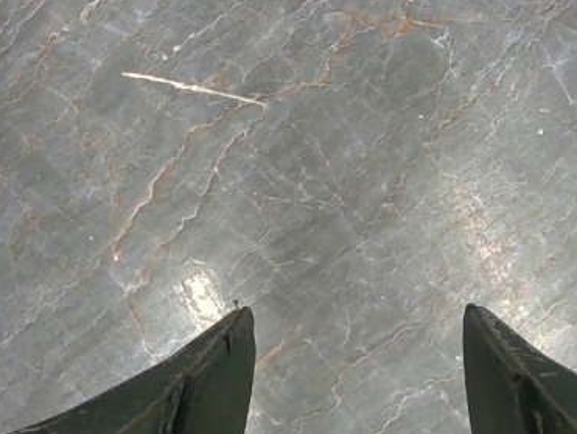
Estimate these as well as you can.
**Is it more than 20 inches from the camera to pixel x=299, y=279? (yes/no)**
No.

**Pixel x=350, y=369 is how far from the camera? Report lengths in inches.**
11.9 inches.

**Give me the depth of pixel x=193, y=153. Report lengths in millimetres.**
302 millimetres.

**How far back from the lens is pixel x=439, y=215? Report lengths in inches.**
11.8 inches.

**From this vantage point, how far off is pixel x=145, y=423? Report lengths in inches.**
3.3 inches.

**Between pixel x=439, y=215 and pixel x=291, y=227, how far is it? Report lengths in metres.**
0.074 metres.

